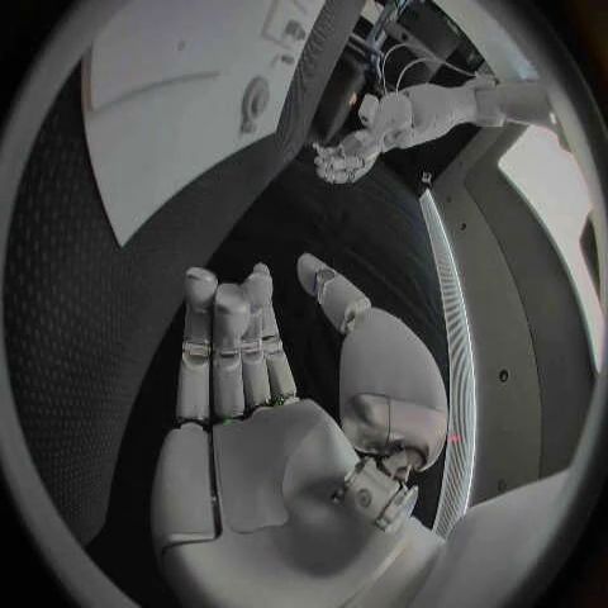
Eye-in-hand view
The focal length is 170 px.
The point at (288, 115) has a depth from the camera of 31.3 cm.
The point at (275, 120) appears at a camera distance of 27.9 cm.
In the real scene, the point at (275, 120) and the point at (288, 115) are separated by 6.5 cm, point to point.
